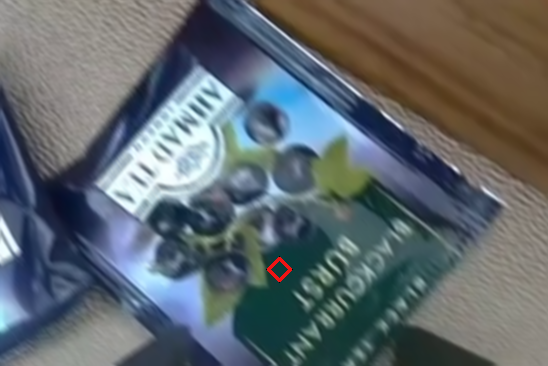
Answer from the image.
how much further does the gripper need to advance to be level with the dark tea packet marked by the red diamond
Approximately 0.7 centimetres.
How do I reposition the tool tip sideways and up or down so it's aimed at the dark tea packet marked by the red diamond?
Jog 0.5 centimetres left and 1.4 centimetres up.
